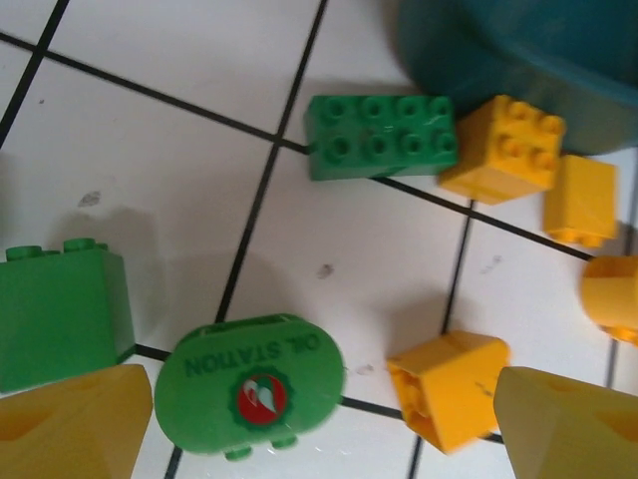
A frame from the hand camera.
If the image were rotated 180 degrees, which side of the long green brick at x=381, y=135 would the yellow brick at x=503, y=149 be on, left or right?
Answer: left
If the camera were level and pointing due north, would the yellow brick at x=503, y=149 be toward the west or east?
Answer: east
Sweeping your eyes across this photo in one direction, from which side, left or right, should you start so that the green oval lego at x=261, y=383 is seen before the long green brick at x=381, y=135?
Answer: left
If this photo were rotated 180 degrees, which would then sit nearer the bottom edge, the green oval lego at x=261, y=383 or the yellow brick at x=503, y=149?
Answer: the yellow brick
